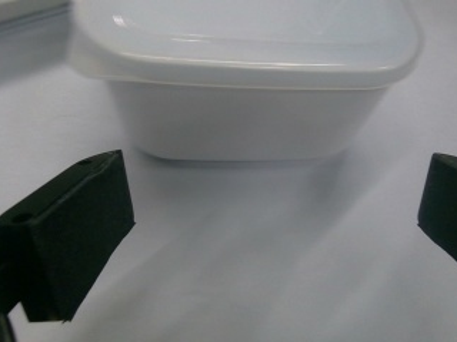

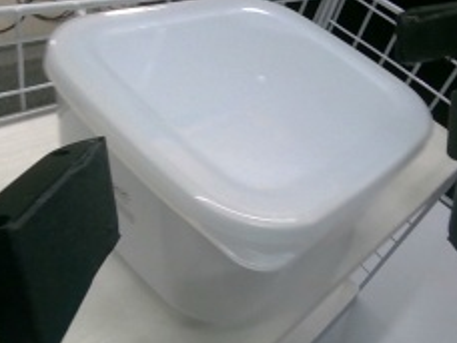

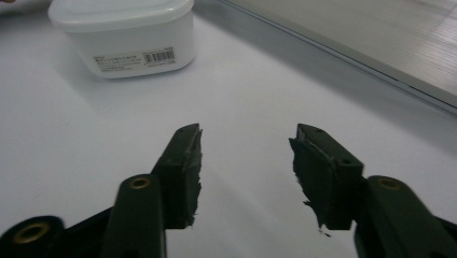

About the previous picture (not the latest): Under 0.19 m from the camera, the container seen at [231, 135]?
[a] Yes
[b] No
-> a
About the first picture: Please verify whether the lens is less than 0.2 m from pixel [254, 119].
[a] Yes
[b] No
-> a
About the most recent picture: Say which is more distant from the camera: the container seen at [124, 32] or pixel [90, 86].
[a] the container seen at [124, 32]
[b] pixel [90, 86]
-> b
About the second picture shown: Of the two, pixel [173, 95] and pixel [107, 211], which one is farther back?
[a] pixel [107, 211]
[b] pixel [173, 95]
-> b
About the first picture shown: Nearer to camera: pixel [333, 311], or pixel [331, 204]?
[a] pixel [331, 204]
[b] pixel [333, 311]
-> b
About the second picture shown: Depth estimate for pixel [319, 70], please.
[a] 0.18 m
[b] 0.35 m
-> a
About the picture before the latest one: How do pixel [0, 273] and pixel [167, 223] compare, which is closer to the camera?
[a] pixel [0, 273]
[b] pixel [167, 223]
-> a
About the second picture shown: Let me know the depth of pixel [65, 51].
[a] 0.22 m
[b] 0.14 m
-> b
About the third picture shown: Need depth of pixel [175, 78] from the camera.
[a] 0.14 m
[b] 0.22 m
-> b
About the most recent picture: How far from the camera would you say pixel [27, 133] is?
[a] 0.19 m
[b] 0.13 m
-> a
